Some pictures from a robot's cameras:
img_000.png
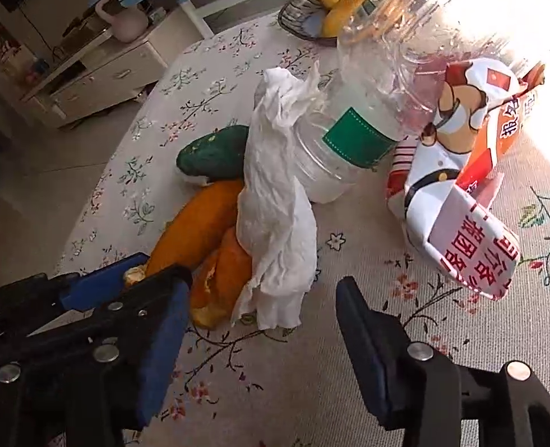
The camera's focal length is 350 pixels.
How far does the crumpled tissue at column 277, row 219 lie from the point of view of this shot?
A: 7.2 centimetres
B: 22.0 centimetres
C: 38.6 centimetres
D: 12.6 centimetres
D

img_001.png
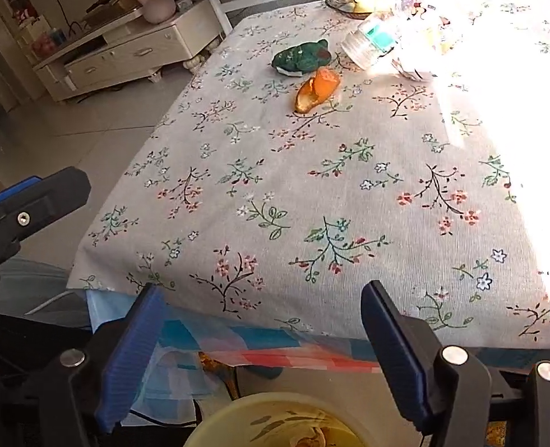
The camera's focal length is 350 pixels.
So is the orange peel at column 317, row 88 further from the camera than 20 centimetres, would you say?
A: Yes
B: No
A

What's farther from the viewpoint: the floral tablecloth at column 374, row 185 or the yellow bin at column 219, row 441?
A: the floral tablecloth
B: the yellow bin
B

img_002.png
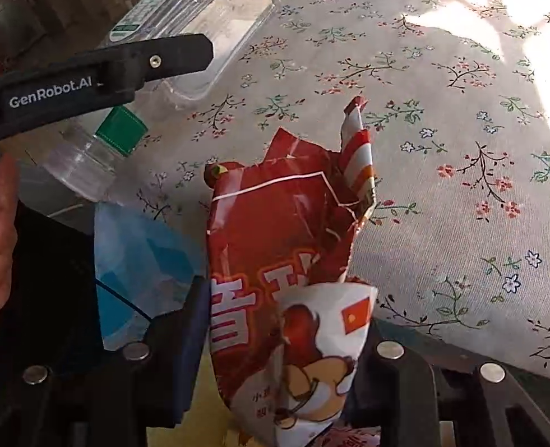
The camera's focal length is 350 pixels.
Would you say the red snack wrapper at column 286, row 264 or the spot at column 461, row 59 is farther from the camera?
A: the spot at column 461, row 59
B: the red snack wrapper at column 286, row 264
A

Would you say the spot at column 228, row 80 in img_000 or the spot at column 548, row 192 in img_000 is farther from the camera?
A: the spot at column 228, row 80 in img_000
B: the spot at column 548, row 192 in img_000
A

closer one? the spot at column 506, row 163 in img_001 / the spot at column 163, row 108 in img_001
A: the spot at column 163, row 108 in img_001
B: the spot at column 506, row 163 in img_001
B

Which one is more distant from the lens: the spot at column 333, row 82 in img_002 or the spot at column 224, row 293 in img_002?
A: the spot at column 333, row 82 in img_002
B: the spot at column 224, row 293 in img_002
A

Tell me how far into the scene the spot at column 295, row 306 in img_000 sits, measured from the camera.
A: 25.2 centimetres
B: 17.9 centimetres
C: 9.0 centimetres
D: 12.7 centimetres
D

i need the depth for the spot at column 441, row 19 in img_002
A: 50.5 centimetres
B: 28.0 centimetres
B

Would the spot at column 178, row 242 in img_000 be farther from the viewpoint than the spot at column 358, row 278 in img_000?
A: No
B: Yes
B

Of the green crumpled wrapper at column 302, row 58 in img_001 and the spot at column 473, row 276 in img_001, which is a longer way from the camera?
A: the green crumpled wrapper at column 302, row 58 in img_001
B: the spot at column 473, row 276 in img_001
A

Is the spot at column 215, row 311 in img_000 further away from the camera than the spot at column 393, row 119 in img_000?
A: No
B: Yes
B

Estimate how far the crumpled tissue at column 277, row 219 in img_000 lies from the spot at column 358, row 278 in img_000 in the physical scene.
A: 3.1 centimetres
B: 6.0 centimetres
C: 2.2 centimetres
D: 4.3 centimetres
D

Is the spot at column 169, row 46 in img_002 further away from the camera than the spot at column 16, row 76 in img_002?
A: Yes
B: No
A

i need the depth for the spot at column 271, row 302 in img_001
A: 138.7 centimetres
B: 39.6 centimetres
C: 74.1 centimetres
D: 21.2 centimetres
D

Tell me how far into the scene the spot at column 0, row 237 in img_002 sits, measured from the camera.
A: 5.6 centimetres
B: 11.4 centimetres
B

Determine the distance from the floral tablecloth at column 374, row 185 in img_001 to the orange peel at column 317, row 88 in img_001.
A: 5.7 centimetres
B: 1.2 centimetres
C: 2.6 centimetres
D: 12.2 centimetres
D

